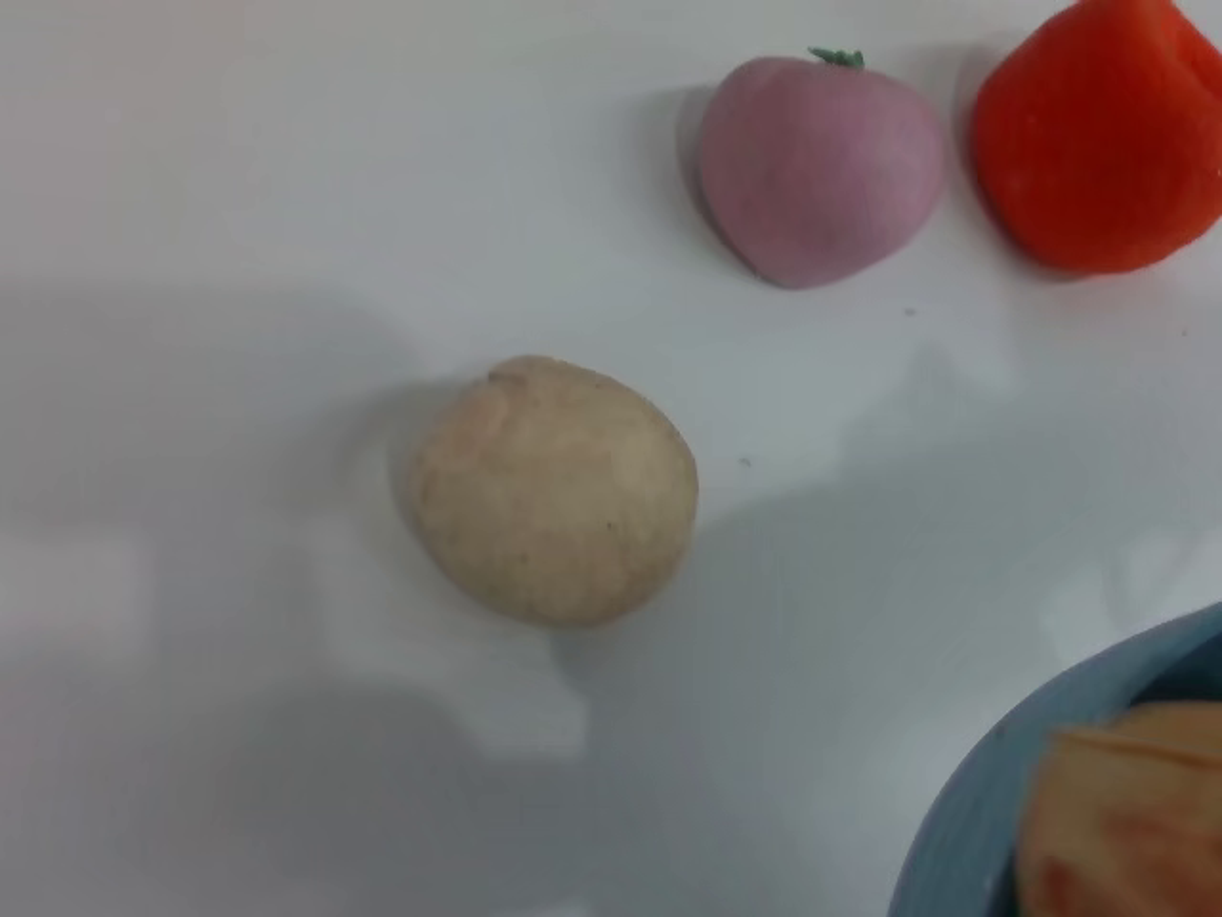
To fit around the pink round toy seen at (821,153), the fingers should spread 6.0 cm.
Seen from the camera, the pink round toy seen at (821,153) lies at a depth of 28.7 cm.
